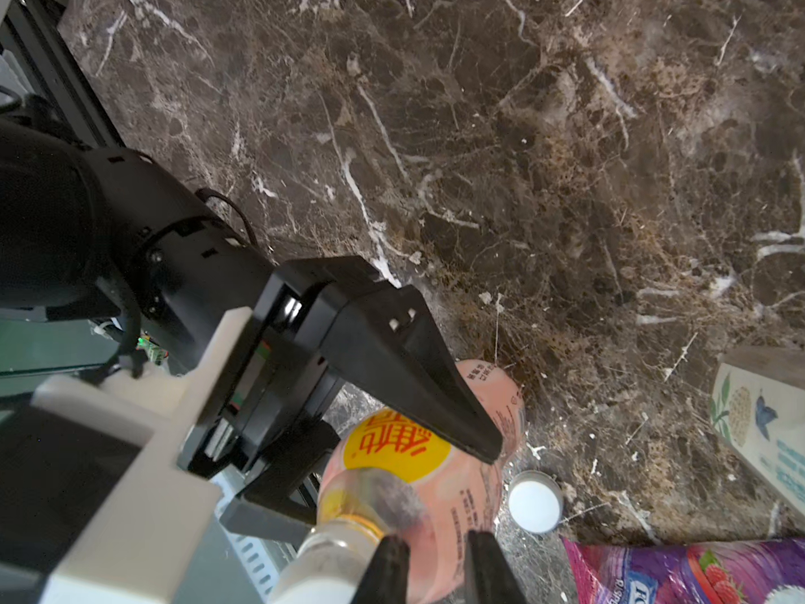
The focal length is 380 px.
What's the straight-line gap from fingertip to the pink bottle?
~1.2 in
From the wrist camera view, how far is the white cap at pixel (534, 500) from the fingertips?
~8.0 in
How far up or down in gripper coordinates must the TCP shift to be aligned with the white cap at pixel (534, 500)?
down by 5.3 in
